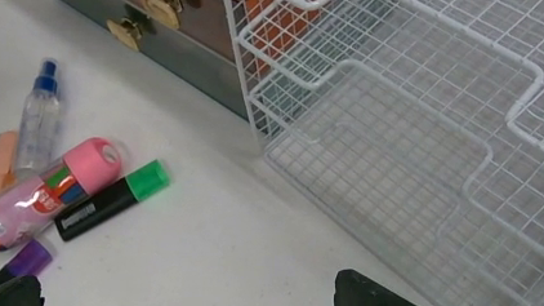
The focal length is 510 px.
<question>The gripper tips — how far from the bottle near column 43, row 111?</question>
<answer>approx 37.9 cm</answer>
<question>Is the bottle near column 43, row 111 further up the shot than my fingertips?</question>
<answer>yes</answer>
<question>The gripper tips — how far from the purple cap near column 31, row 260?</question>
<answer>approx 30.9 cm</answer>
